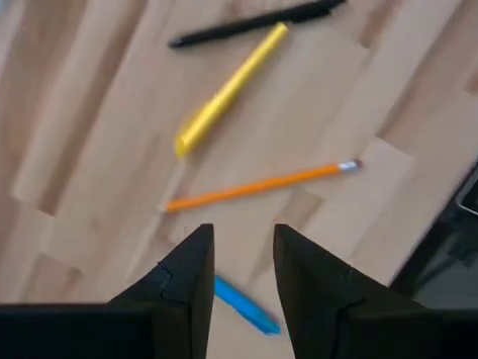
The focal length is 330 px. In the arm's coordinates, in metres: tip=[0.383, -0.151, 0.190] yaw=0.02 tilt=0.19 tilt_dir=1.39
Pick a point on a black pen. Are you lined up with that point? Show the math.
Black pen: pixel (278, 16)
Where the gripper would land: (222, 172)
Error right in the image ≈ 0.044 m
Error up in the image ≈ 0.127 m
Image right, in the arm's axes = (cos(yaw), sin(yaw)) = (cos(0.02), sin(0.02)) = (1.000, 0.020)
Image up, in the arm's axes = (-sin(yaw), cos(yaw)) = (-0.020, 1.000)
Move = error right × image right + error up × image up = 0.044 × (1.000, 0.020) + 0.127 × (-0.020, 1.000) = (0.041, 0.128) m
Target = tip + move = (0.383, -0.151) + (0.041, 0.128) = (0.424, -0.023) m
Length of the move = √(0.041² + 0.128²) = 0.134 m
Lined up (within 0.02 m)? 0.134 ≥ 0.02, so no
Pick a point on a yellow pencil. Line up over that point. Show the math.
Yellow pencil: pixel (192, 132)
Where the gripper would land: (222, 172)
Error right in the image ≈ -0.026 m
Error up in the image ≈ 0.035 m
Image right, in the arm's axes = (cos(yaw), sin(yaw)) = (cos(0.02), sin(0.02)) = (1.000, 0.020)
Image up, in the arm's axes = (-sin(yaw), cos(yaw)) = (-0.020, 1.000)
Move = error right × image right + error up × image up = -0.026 × (1.000, 0.020) + 0.035 × (-0.020, 1.000) = (-0.027, 0.034) m
Target = tip + move = (0.383, -0.151) + (-0.027, 0.034) = (0.356, -0.117) m
Length of the move = √((-0.027)² + 0.034²) = 0.043 m
Lined up before moving (within 0.02 m)? 0.043 ≥ 0.02, so no
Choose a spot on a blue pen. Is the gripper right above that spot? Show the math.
Blue pen: pixel (226, 292)
Where the gripper would land: (222, 172)
Error right in the image ≈ 0.004 m
Error up in the image ≈ -0.116 m
Image right, in the arm's axes = (cos(yaw), sin(yaw)) = (cos(0.02), sin(0.02)) = (1.000, 0.020)
Image up, in the arm's axes = (-sin(yaw), cos(yaw)) = (-0.020, 1.000)
Move = error right × image right + error up × image up = 0.004 × (1.000, 0.020) + (-0.116) × (-0.020, 1.000) = (0.006, -0.116) m
Target = tip + move = (0.383, -0.151) + (0.006, -0.116) = (0.389, -0.267) m
Length of the move = √(0.006² + (-0.116)²) = 0.116 m
Lined up (within 0.02 m)? 0.116 ≥ 0.02, so no
